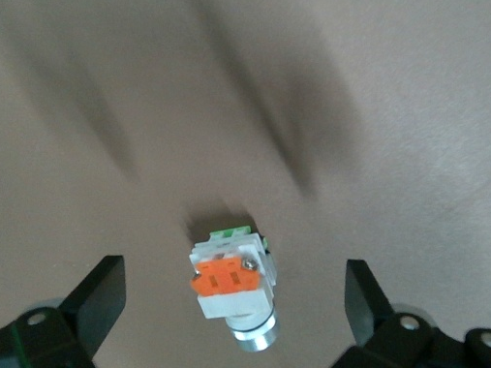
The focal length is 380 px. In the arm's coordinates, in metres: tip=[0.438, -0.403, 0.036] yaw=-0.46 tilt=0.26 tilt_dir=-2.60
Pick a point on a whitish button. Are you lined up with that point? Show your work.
Whitish button: pixel (232, 286)
Going straight down, the gripper lands at: (246, 247)
Gap right in the picture ≈ -0.007 m
Gap up in the picture ≈ -0.018 m
Picture right, in the arm's axes = (cos(yaw), sin(yaw)) = (cos(-0.46), sin(-0.46)) = (0.896, -0.444)
Picture up, in the arm's axes = (-sin(yaw), cos(yaw)) = (0.444, 0.896)
Move = gap right * picture right + gap up * picture up = -0.007 * (0.896, -0.444) + (-0.018) * (0.444, 0.896) = (-0.014, -0.013) m
Target = tip + move = (0.438, -0.403) + (-0.014, -0.013) = (0.424, -0.416) m
Distance to move = sqrt((-0.014)^2 + (-0.013)^2) = 0.019 m
Lined up (within 0.02 m)? 0.019 < 0.02, so yes
